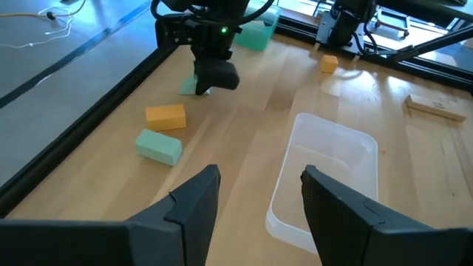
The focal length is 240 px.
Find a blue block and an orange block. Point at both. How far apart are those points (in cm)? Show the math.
Blue block: at (158, 147), depth ≈ 35.2 cm
Orange block: at (165, 117), depth ≈ 39.1 cm
Difference across the image ≈ 4.8 cm
Depth difference = 39.1 − 35.2 = 3.9 cm
Straight-line distance = √(difference across the image² + depth difference²) = √(4.8² + 3.9²) = 6.2 cm
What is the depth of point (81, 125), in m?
0.372
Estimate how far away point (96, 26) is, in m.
2.309
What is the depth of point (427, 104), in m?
0.543
